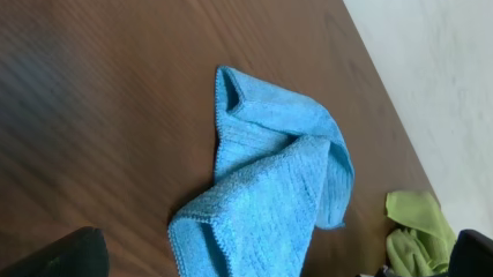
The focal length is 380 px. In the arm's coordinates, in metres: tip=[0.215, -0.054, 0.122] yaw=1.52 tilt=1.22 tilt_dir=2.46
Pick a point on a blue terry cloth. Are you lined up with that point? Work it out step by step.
Blue terry cloth: at (278, 193)
Where the gripper would land if it went straight down: (5, 254)
Offset right in the picture ≈ 0.176 m
Offset up in the picture ≈ 0.055 m
Picture right, in the arm's axes = (cos(yaw), sin(yaw)) = (cos(1.52), sin(1.52)) = (0.051, 0.999)
Picture up, in the arm's axes = (-sin(yaw), cos(yaw)) = (-0.999, 0.051)
Move = offset right × picture right + offset up × picture up = 0.176 × (0.051, 0.999) + 0.055 × (-0.999, 0.051) = (-0.046, 0.179) m
New position = tip + move = (0.215, -0.054) + (-0.046, 0.179) = (0.169, 0.125) m
Length of the move = √((-0.046)² + 0.179²) = 0.185 m
Lined up (within 0.02 m)? 0.185 ≥ 0.02, so no
